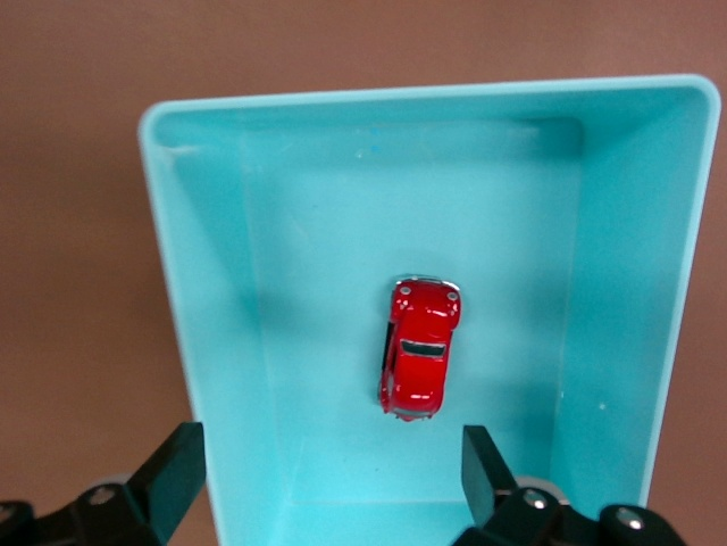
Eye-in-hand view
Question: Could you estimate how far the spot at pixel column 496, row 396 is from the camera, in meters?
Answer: 0.331 meters

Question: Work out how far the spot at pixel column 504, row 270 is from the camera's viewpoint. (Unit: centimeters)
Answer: 30.0 centimeters

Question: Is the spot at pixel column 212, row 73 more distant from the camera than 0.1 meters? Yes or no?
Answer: Yes

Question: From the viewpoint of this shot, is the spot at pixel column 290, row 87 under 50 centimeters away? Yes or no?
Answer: Yes

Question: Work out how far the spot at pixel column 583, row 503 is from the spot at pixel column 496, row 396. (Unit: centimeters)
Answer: 8.7 centimeters

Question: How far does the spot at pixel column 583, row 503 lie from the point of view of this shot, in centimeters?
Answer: 29.4 centimeters

